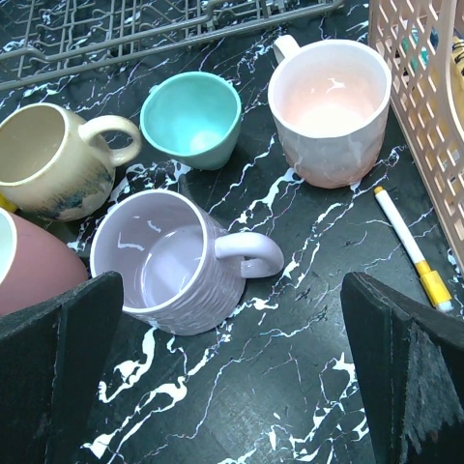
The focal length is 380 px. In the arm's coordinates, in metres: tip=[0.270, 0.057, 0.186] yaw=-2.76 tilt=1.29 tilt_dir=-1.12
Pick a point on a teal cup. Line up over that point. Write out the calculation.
Teal cup: pixel (190, 113)
Spot straight below the gripper: (289, 338)
Offset right in the image ≈ -0.084 m
Offset up in the image ≈ 0.213 m
Image right, in the arm's axes = (cos(yaw), sin(yaw)) = (cos(-2.76), sin(-2.76)) = (-0.928, -0.372)
Image up, in the arm's axes = (-sin(yaw), cos(yaw)) = (0.372, -0.928)
Move = offset right × image right + offset up × image up = -0.084 × (-0.928, -0.372) + 0.213 × (0.372, -0.928) = (0.157, -0.166) m
Target = tip + move = (0.270, 0.057) + (0.157, -0.166) = (0.427, -0.109) m
Distance to move = √(0.157² + (-0.166)²) = 0.228 m
Lined up to begin with (within 0.02 m)? 0.228 ≥ 0.02, so no
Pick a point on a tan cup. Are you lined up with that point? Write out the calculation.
Tan cup: pixel (51, 163)
Spot straight below the gripper: (289, 338)
Offset right in the image ≈ -0.177 m
Offset up in the image ≈ 0.134 m
Image right, in the arm's axes = (cos(yaw), sin(yaw)) = (cos(-2.76), sin(-2.76)) = (-0.928, -0.372)
Image up, in the arm's axes = (-sin(yaw), cos(yaw)) = (0.372, -0.928)
Move = offset right × image right + offset up × image up = -0.177 × (-0.928, -0.372) + 0.134 × (0.372, -0.928) = (0.214, -0.059) m
Target = tip + move = (0.270, 0.057) + (0.214, -0.059) = (0.484, -0.002) m
Distance to move = √(0.214² + (-0.059)²) = 0.222 m
Lined up (within 0.02 m)? 0.222 ≥ 0.02, so no
